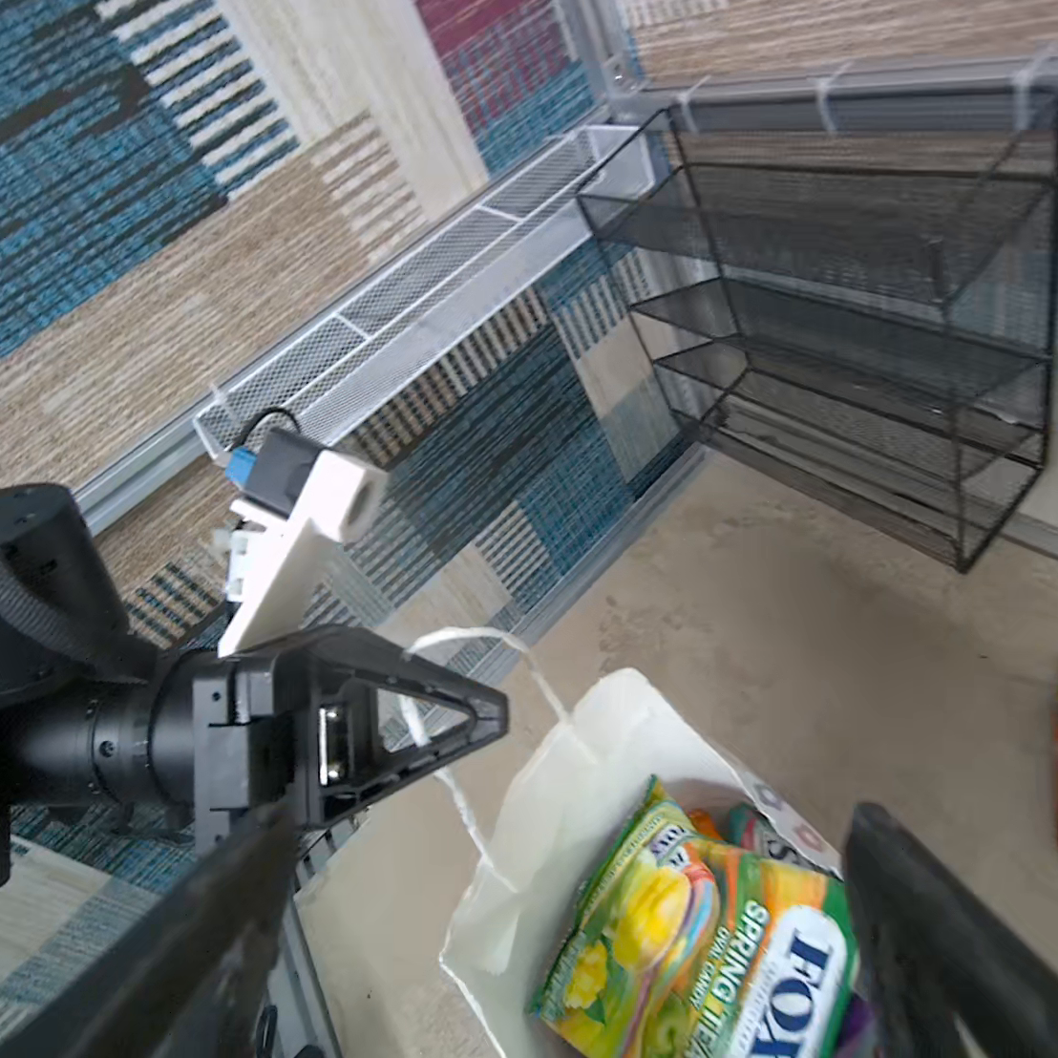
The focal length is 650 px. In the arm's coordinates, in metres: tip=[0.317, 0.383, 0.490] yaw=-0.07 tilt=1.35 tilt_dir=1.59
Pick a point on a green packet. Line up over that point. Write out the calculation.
Green packet: pixel (707, 960)
Where the gripper would land: below the picture
Offset right in the picture: about -0.039 m
Offset up in the picture: about 0.060 m
Picture right, in the arm's axes = (cos(yaw), sin(yaw)) = (cos(-0.07), sin(-0.07)) = (0.998, -0.070)
Picture up, in the arm's axes = (-sin(yaw), cos(yaw)) = (0.070, 0.998)
Move = offset right * picture right + offset up * picture up = -0.039 * (0.998, -0.070) + 0.060 * (0.070, 0.998) = (-0.035, 0.063) m
Goal = tip + move = (0.317, 0.383) + (-0.035, 0.063) = (0.282, 0.446) m
Length of the move = sqrt((-0.035)^2 + 0.063^2) = 0.072 m
Lined up before the move (within 0.02 m)? 0.072 >= 0.02, so no
